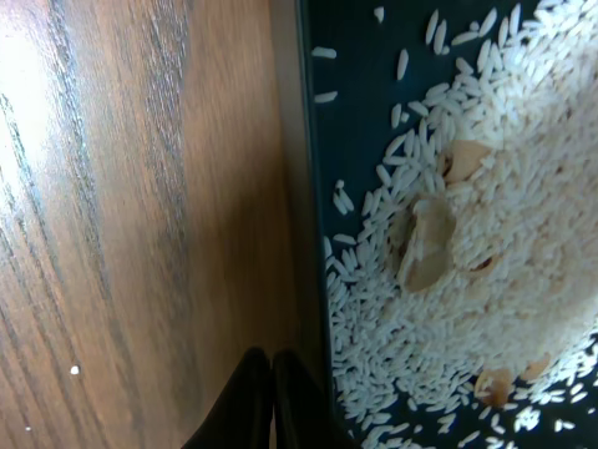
1. The black tub seen at (350, 76) is how far from the camera? Round it. Spell it out.
Nine centimetres.
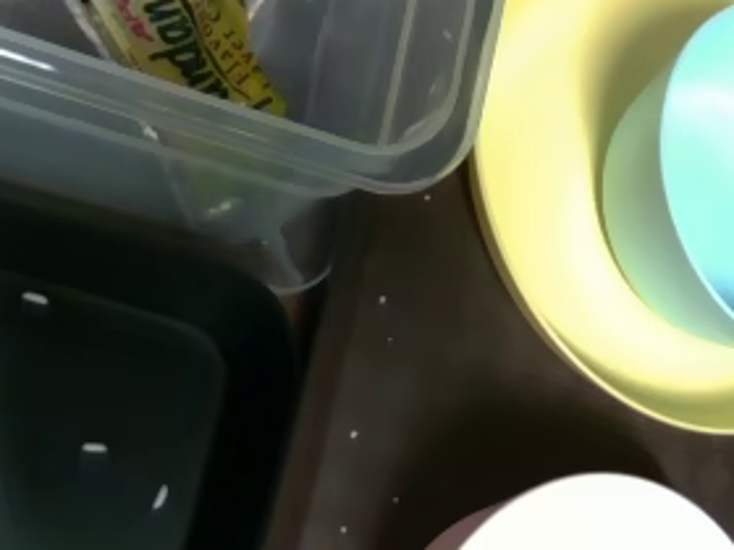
2. The black tub seen at (100, 443) is how far from the camera? Round it. Spell it out.
Twenty-three centimetres.
